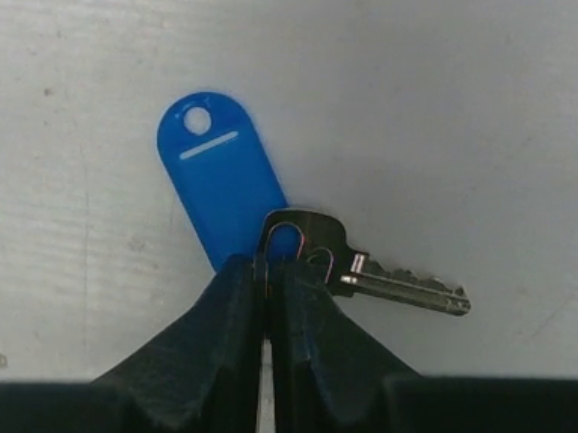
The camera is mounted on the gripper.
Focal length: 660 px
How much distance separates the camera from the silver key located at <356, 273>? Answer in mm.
The silver key located at <356, 273> sits about 154 mm away.
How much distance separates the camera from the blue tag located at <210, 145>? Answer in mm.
The blue tag located at <210, 145> sits about 147 mm away.
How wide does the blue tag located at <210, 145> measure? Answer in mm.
That'd be about 22 mm.
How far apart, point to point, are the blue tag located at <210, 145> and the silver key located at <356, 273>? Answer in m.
roughly 0.045 m
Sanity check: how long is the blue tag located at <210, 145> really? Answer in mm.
I'd put the blue tag located at <210, 145> at 37 mm.
